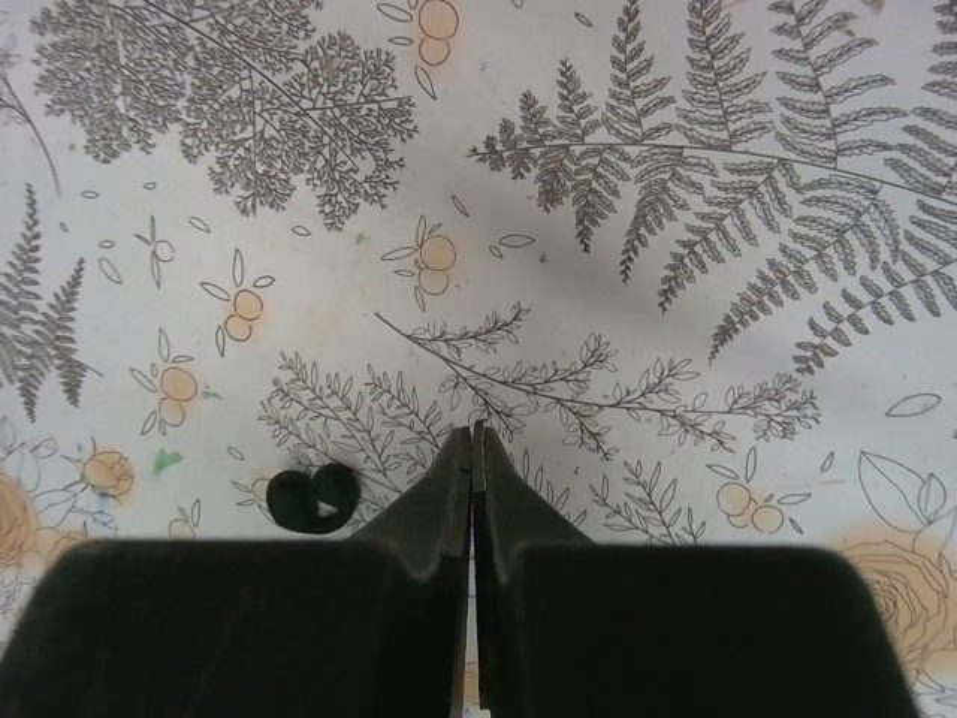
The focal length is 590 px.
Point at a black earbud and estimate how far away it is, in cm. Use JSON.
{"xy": [317, 504], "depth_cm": 17.8}
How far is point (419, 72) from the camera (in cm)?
15.4
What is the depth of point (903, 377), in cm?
14.6
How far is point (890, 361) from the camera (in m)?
0.146
